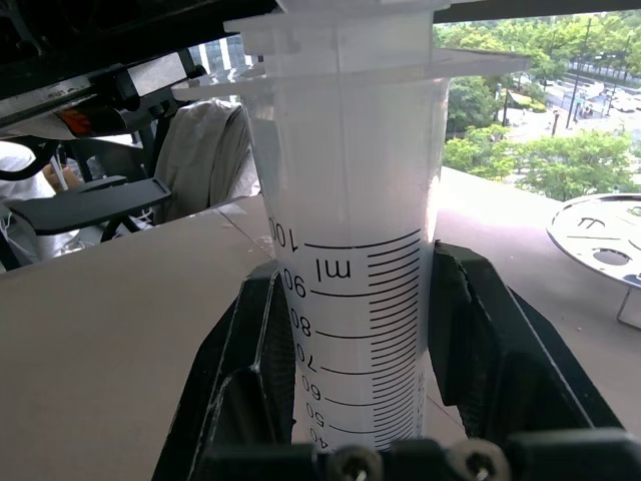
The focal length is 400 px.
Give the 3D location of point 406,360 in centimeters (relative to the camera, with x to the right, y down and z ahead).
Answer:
(2.1, 2.7, 8.8)

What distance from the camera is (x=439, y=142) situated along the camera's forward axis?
73 mm

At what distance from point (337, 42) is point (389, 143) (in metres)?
0.018

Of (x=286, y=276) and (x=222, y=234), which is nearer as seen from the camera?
(x=286, y=276)

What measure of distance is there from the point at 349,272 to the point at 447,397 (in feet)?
0.117

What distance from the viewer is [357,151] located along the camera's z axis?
65mm

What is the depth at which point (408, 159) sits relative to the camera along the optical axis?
0.068m

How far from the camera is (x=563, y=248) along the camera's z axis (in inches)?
14.59

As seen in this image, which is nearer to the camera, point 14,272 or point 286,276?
point 286,276

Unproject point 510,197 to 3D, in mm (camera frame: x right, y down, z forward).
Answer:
(295, -64, 581)

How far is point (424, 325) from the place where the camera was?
8.8 centimetres

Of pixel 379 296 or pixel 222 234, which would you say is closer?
pixel 379 296

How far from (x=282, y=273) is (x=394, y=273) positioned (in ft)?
0.077

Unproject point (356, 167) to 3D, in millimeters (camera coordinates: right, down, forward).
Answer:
(7, -12, 66)

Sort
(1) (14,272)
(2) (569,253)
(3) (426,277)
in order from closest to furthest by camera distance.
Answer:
(3) (426,277), (2) (569,253), (1) (14,272)

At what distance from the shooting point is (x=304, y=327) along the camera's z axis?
85 millimetres

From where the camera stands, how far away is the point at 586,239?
38.3cm

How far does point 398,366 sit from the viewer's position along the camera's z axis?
0.285 ft

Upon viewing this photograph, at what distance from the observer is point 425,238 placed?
7.8cm

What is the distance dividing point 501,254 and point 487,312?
42.3cm

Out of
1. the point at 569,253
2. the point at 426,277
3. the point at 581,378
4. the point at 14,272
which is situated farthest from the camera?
the point at 14,272

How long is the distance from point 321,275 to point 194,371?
2.8cm

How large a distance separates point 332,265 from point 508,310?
0.031 meters
